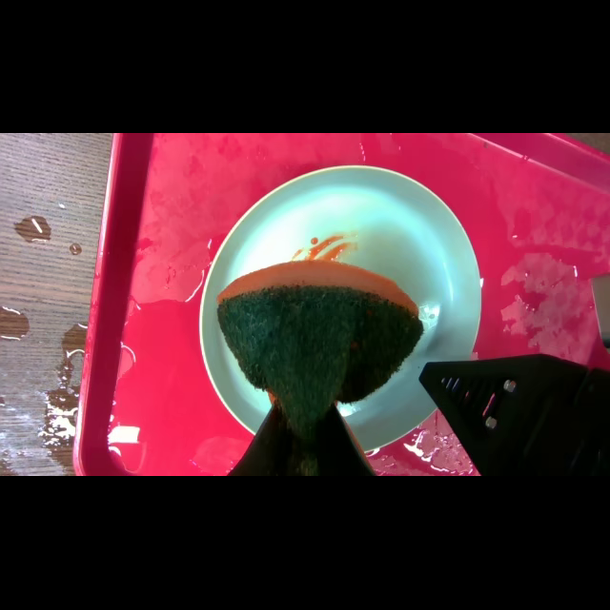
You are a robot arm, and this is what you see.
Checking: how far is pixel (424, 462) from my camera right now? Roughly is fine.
I'd say 255 mm.
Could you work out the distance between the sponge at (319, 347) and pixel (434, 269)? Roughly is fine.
I get 174 mm.
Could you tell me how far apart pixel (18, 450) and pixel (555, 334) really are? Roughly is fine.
Best guess: 396 mm.
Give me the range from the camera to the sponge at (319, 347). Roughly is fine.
Approximately 77 mm.
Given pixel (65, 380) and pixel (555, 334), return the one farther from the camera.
Pixel (555, 334) is more distant.
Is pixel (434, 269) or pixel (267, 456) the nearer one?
Pixel (267, 456) is the nearer one.
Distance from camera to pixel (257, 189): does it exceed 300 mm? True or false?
false
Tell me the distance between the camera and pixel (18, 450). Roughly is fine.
Close to 180 mm.
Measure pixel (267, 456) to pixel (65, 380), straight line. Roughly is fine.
Around 178 mm, point to point.
